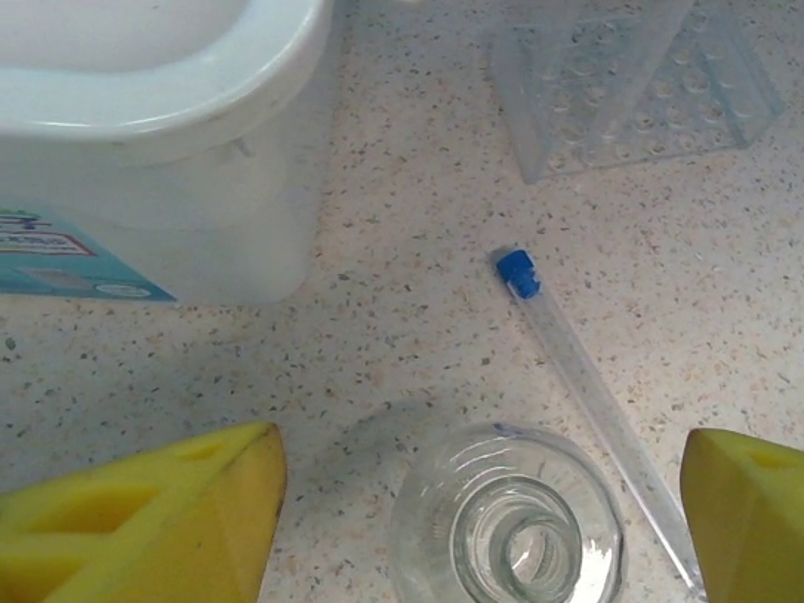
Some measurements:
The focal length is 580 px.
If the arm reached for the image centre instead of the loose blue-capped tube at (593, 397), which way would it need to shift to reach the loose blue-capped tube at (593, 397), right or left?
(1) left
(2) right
2
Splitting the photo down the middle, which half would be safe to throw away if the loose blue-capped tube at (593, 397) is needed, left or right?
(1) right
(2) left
2
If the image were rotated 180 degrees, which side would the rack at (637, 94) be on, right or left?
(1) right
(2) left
2
